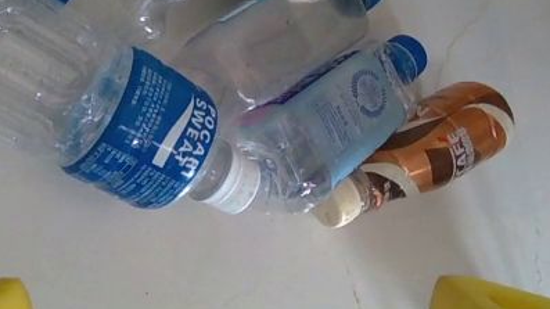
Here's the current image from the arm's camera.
Assuming they are the same real size, which would fill less of this camera's frame, the blue-labelled Pocari bottle at pixel <103, 111> or the brown coffee bottle at pixel <428, 143>?
The brown coffee bottle.
With focus locked on the brown coffee bottle at pixel <428, 143>, does the blue-labelled Pocari bottle at pixel <103, 111> sit in front of the focus or behind the focus?
In front of the focus.
Which side of the brown coffee bottle at pixel <428, 143>, right or left as the camera sees it, would you poke so that it slides farther from the blue-labelled Pocari bottle at pixel <103, 111>?
Left.
To help a person at the camera spot the brown coffee bottle at pixel <428, 143>, should I tell them it's right or left of the blue-labelled Pocari bottle at pixel <103, 111>?
Right.
